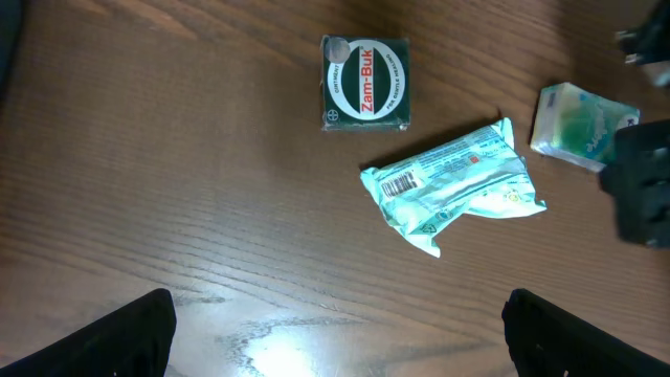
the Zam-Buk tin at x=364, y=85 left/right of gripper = right
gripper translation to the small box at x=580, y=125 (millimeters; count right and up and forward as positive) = [187, 3, 184]
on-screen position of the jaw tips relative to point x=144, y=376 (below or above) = above
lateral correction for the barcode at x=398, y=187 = right
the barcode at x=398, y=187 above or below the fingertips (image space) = above
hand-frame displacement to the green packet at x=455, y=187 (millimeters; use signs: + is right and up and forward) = [83, -32, 145]
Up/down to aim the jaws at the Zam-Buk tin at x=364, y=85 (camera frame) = up
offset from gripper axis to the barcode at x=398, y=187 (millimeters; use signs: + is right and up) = [43, -34]
